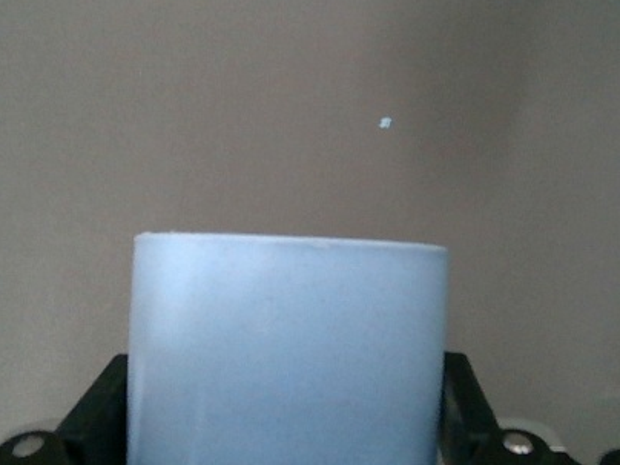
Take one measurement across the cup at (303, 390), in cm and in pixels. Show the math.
Actual size ≈ 6.6 cm
Edges: (127, 384), (439, 396)
Apparent size = sqrt((439 - 127)^2 + (396 - 384)^2) = 312 px
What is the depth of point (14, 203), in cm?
39.3
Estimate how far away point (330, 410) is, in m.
0.111
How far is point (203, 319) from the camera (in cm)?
11.3
